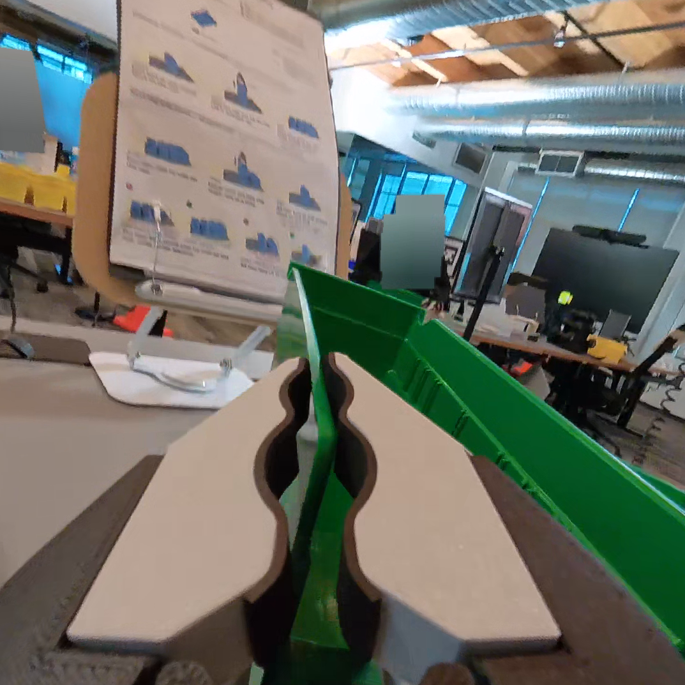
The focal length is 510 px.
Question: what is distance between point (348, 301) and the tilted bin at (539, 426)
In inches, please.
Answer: 7.4 inches.

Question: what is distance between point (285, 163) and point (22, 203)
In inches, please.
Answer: 51.8 inches.

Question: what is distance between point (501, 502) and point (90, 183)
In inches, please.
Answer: 21.8 inches.

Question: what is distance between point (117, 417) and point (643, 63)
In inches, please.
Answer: 249.8 inches.

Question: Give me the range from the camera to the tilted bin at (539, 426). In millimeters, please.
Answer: 200 millimeters.

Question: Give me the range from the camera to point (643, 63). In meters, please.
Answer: 5.386 meters.

